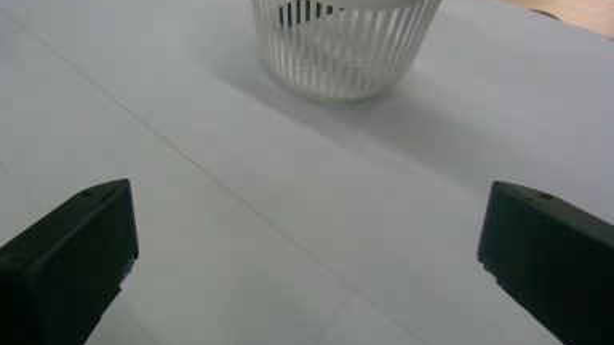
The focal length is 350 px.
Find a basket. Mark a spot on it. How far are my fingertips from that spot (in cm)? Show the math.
Where the fingertips would meet: at (301, 194), depth ≈ 11.2 cm
Basket: at (341, 32), depth ≈ 20.8 cm
Ahead = object depth - fingertip depth = 20.8 - 11.2 = 9.6 cm
Right of the fingertips ≈ 3.1 cm
Down from the fingertips ≈ -9.1 cm
Straight-line distance = √(ahead² + right² + down²) = √(9.6² + 3.1² + (-9.1)²) = 13.6 cm
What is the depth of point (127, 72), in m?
0.295
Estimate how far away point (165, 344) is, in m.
0.186
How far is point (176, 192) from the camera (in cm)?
23.3
